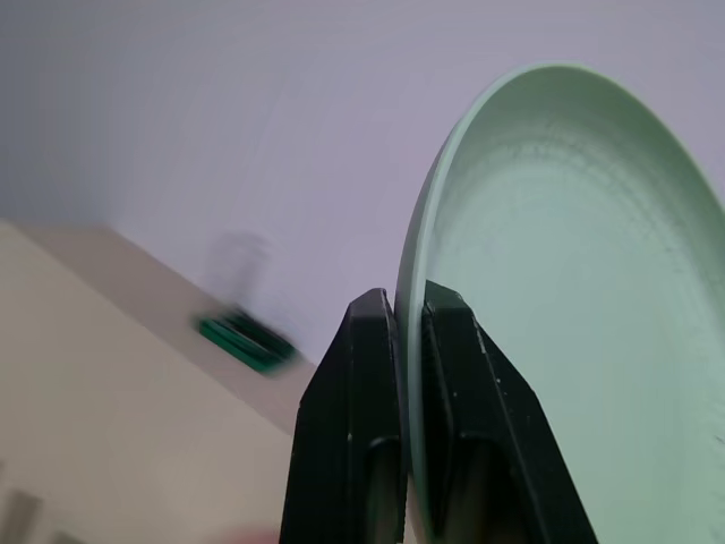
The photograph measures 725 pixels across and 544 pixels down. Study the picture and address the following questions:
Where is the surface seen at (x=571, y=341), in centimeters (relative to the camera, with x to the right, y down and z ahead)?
(6.9, 2.3, 14.4)

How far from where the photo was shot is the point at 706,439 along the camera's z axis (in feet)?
0.557

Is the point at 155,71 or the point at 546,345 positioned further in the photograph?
the point at 155,71

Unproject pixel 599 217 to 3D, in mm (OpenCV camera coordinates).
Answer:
(89, -20, 163)

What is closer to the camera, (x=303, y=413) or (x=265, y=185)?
(x=303, y=413)

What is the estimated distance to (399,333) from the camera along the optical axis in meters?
0.078

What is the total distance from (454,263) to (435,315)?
2.01 inches

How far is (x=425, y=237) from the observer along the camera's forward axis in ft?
0.274

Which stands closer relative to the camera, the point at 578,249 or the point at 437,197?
the point at 437,197

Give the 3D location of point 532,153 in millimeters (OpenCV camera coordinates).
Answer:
(56, -38, 143)

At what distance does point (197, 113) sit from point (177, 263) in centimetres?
28.5

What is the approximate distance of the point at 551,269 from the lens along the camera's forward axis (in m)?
0.145

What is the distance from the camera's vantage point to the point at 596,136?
0.157 meters

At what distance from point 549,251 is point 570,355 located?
0.034 m

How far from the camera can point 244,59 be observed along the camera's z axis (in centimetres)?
79.0

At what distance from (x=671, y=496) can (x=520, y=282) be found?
0.094 meters

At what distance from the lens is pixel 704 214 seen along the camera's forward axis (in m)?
0.180

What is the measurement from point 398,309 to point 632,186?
0.139 meters

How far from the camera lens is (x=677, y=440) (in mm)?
163

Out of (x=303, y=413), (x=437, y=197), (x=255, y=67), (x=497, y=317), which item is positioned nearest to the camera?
(x=303, y=413)

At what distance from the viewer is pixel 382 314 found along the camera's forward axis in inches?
2.94

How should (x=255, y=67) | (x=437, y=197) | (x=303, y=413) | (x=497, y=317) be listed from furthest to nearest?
(x=255, y=67) → (x=497, y=317) → (x=437, y=197) → (x=303, y=413)

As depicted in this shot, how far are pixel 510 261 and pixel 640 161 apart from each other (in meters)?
0.080
